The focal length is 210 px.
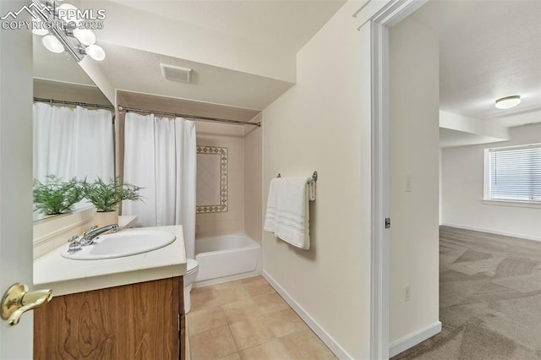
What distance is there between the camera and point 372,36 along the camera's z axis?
46.3 inches

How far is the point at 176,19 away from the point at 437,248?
8.41 feet

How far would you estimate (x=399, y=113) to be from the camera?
1422mm

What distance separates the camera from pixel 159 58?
5.10 ft

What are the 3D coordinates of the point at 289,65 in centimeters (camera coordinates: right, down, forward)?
(17, -105, 195)

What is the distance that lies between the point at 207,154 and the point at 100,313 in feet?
8.44

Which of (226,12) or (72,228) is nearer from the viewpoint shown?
(72,228)

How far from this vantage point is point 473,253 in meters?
3.36

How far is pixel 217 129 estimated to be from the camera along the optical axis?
10.7 ft

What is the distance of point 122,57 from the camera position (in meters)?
1.54

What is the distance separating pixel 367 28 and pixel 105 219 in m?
2.00

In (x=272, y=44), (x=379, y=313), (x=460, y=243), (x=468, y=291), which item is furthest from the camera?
(x=460, y=243)

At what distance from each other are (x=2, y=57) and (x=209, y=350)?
71.4 inches

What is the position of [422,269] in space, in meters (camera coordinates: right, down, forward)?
(1.09, 0.64, 1.53)

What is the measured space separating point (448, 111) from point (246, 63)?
361 centimetres

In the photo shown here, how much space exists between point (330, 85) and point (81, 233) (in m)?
1.89

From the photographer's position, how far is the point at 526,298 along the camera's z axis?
2.07 m

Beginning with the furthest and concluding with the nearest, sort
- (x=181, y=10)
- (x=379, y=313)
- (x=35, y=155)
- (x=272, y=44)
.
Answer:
(x=272, y=44)
(x=181, y=10)
(x=379, y=313)
(x=35, y=155)

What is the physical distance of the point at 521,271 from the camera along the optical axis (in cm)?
270

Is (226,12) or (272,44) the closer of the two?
(226,12)

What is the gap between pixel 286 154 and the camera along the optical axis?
7.03 ft

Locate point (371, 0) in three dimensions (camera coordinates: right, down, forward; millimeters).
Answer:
(541, -961, 1140)

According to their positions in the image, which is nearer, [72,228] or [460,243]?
[72,228]
